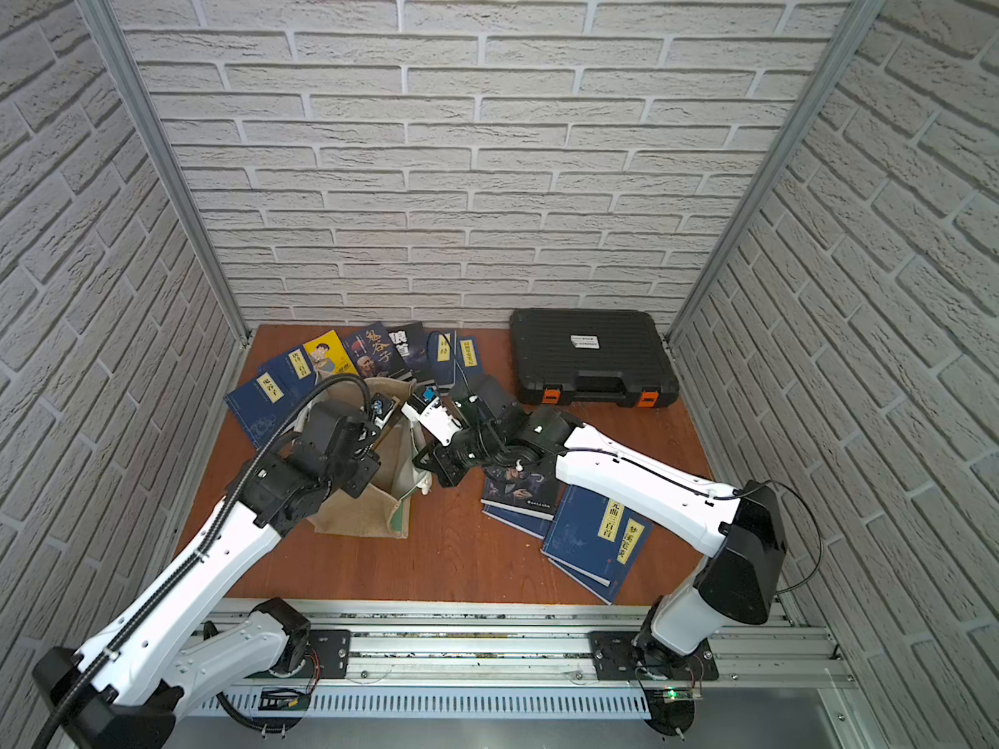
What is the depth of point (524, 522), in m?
0.898
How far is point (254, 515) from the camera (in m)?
0.461
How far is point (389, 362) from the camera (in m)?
1.124
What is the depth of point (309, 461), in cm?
53.0
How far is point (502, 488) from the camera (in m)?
0.928
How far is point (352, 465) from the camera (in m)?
0.624
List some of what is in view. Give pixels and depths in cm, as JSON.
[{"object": "black plastic tool case", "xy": [580, 355], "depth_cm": 110.1}]
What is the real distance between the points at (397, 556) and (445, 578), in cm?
9.9
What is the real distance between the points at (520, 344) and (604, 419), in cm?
26.9
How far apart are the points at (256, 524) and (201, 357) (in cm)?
74.7
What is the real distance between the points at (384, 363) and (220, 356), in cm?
43.0
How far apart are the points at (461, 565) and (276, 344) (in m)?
0.753
